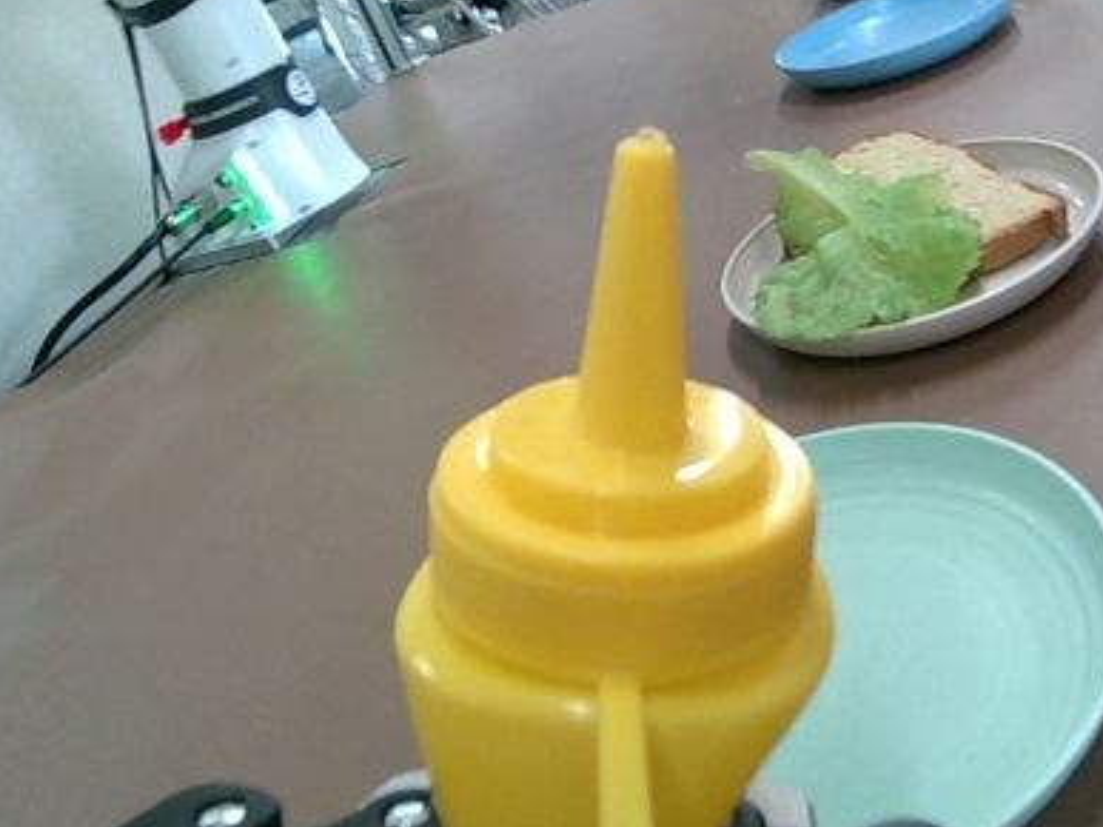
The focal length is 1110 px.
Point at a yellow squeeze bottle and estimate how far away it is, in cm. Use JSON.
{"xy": [611, 631], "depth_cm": 9.6}
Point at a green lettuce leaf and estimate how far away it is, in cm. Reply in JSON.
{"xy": [884, 252], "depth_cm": 51.6}
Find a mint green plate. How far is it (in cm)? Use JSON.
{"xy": [973, 560], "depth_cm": 37.0}
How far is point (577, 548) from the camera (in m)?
0.095
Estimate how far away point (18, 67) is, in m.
1.275
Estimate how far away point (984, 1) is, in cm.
90.8
